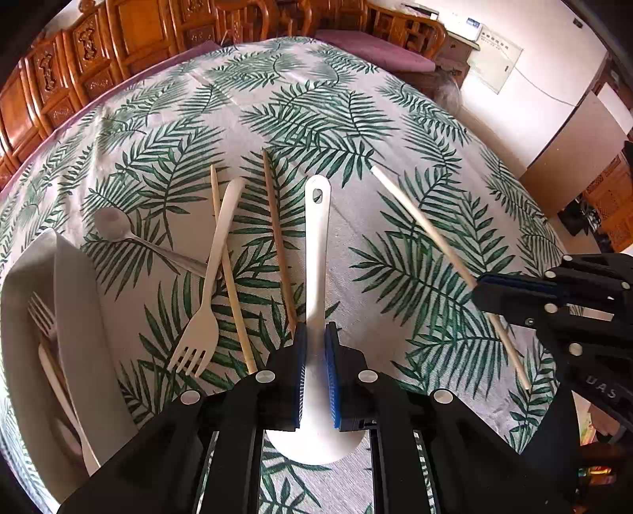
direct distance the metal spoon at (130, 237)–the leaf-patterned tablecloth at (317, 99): 256 millimeters.
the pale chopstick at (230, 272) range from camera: 152 millimeters.
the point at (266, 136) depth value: 210 millimeters.
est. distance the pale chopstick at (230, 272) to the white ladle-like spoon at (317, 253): 60 millimeters.
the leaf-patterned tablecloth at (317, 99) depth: 248 millimeters.
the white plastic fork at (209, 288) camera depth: 147 millimeters.
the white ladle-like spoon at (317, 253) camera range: 136 millimeters.
